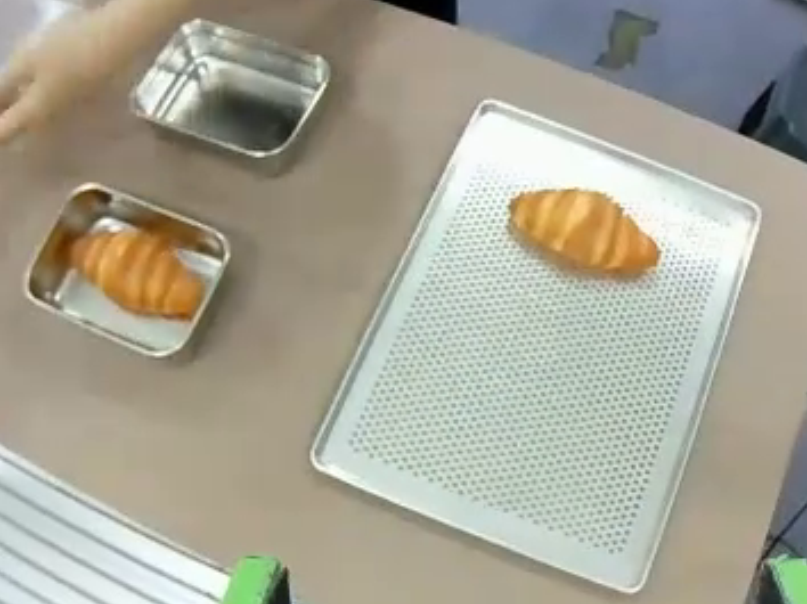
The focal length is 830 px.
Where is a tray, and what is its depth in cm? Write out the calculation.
Position in the image: (523, 397)
Endpoints: (391, 280), (702, 403)
Apparent size = sqrt((702 - 391)^2 + (403 - 280)^2) = 334 px
Actual size ≈ 30.7 cm
Depth = focal length * actual size / apparent size = 830 * 30.7 / 334 = 76.3 cm
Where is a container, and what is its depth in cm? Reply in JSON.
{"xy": [233, 90], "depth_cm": 80.7}
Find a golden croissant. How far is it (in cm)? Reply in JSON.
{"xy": [133, 265], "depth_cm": 69.1}
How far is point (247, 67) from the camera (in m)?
0.803
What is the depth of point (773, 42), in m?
2.010
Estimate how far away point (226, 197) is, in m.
0.768
